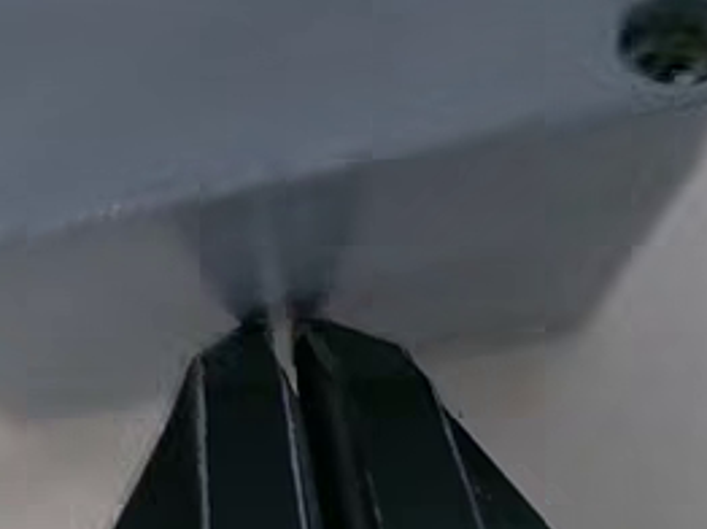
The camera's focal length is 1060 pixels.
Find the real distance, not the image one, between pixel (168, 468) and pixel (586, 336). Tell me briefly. Pixel (586, 336) lies at a distance from pixel (168, 468) of about 6.0 cm.
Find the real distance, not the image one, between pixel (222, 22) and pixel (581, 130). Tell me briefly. Pixel (581, 130) lies at a distance from pixel (222, 22) of about 2.8 cm.
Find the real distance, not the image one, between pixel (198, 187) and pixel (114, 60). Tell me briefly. Pixel (114, 60) lies at a distance from pixel (198, 187) of about 1.3 cm.
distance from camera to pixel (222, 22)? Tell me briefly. Measured from the camera, pixel (222, 22) is 8.3 cm away.
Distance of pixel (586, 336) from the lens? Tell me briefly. From the lens, pixel (586, 336) is about 12.4 cm away.
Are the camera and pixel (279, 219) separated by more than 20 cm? no
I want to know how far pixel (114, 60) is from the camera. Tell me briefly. Pixel (114, 60) appears at a camera distance of 8.2 cm.
